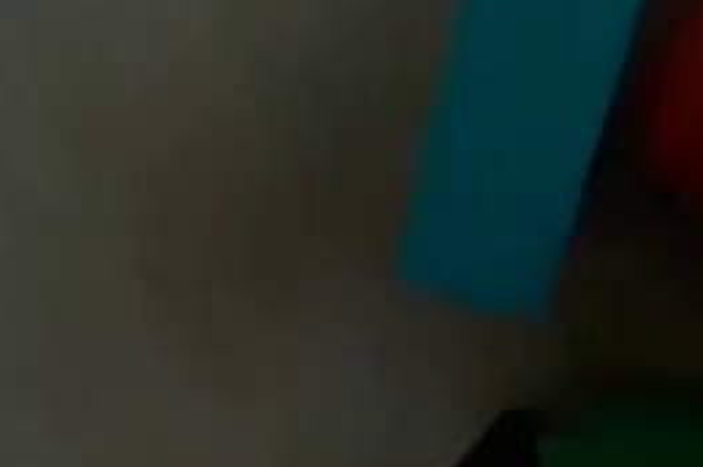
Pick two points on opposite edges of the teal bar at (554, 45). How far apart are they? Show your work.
Actual size ≈ 1.4 cm
Endpoints: (459, 15), (619, 66)
Apparent size = sqrt((619 - 459)^2 + (66 - 15)^2) = 168 px
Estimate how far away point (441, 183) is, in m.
0.077
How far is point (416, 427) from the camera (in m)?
0.110
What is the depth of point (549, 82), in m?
0.073
